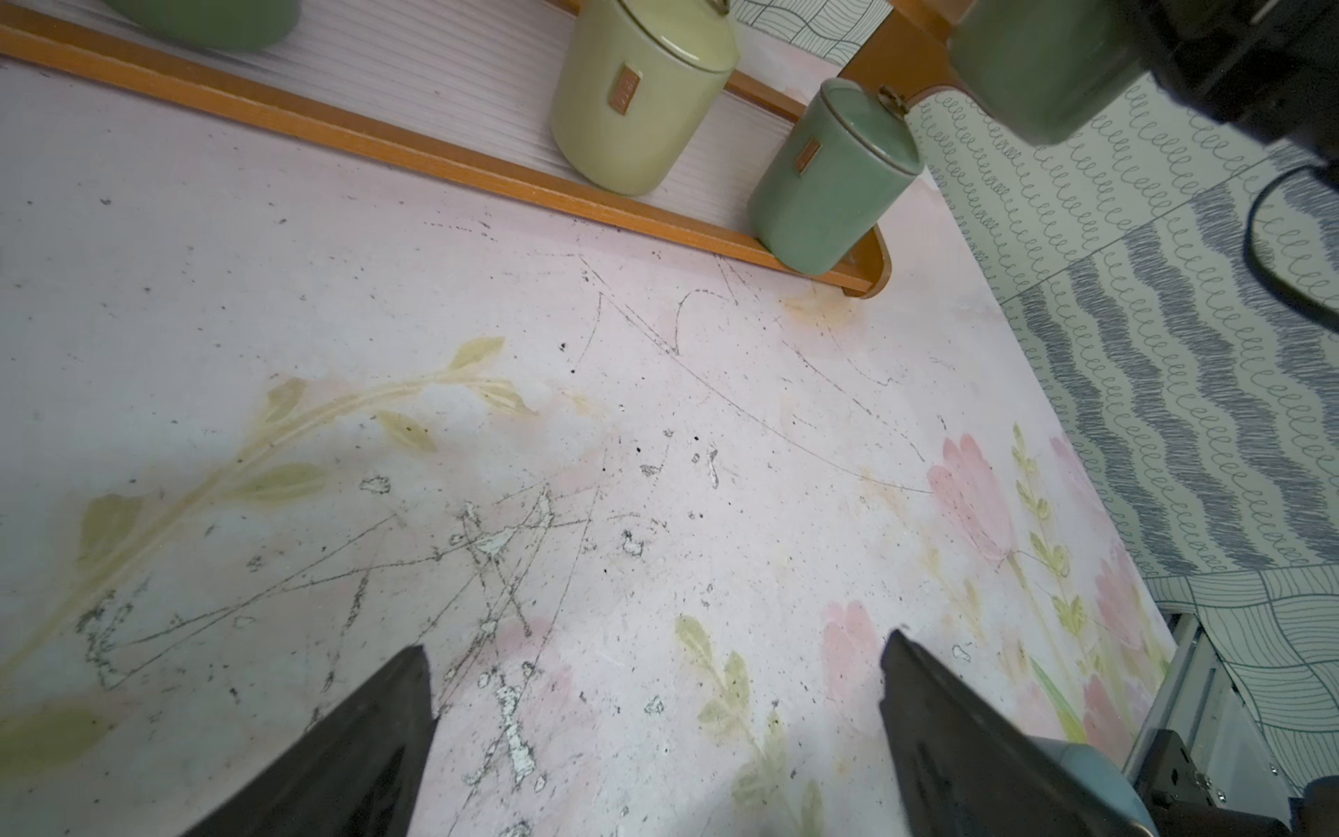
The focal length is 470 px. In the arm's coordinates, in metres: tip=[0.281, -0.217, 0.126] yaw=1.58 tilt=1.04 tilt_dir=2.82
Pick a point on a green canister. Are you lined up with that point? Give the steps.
Green canister: pixel (844, 167)
Going straight down, the gripper lands at: (519, 674)
Error right in the image ≈ 0.129 m
Error up in the image ≈ 0.243 m
Image right, in the arm's axes = (cos(yaw), sin(yaw)) = (cos(1.58), sin(1.58)) = (-0.009, 1.000)
Image up, in the arm's axes = (-sin(yaw), cos(yaw)) = (-1.000, -0.009)
Move = error right × image right + error up × image up = 0.129 × (-0.009, 1.000) + 0.243 × (-1.000, -0.009) = (-0.244, 0.127) m
Goal = tip + move = (0.281, -0.217) + (-0.244, 0.127) = (0.037, -0.090) m
Distance to move = √((-0.244)² + 0.127²) = 0.275 m
Lined up (within 0.02 m)? 0.275 ≥ 0.02, so no
